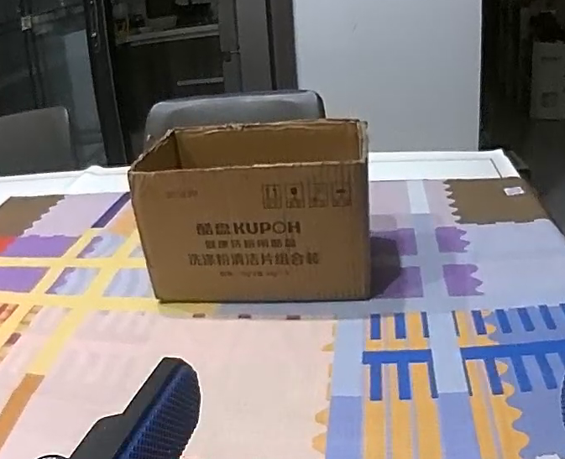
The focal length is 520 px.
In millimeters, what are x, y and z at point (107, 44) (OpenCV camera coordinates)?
(-676, -669, 1772)

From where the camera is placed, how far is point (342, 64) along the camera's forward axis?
158.0cm

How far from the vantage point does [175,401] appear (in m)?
0.102

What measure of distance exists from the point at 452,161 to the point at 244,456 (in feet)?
2.146

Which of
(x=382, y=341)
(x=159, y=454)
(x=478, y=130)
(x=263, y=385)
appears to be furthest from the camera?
(x=478, y=130)

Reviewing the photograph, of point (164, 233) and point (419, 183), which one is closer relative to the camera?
point (164, 233)

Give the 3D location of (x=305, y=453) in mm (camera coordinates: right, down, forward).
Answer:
(12, 165, 359)

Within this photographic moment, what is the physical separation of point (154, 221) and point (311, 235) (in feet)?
0.517

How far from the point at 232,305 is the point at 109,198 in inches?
16.73

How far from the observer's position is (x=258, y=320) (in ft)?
1.687

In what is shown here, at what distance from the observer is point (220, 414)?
40.3cm

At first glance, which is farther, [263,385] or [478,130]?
[478,130]

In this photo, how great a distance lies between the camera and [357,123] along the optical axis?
22.60 inches

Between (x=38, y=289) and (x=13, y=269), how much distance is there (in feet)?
0.297

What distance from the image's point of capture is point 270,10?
1.576 meters

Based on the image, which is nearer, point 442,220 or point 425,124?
point 442,220

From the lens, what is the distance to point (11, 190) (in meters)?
0.988

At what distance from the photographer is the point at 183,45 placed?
11.757 ft

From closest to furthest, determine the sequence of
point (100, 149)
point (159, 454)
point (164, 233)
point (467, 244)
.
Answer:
point (159, 454), point (164, 233), point (467, 244), point (100, 149)

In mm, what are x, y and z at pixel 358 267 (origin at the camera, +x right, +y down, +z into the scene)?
(74, 37, 500)

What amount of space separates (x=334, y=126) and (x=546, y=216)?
312 millimetres

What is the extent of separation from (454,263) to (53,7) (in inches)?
73.51

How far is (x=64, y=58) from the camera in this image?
72.94 inches
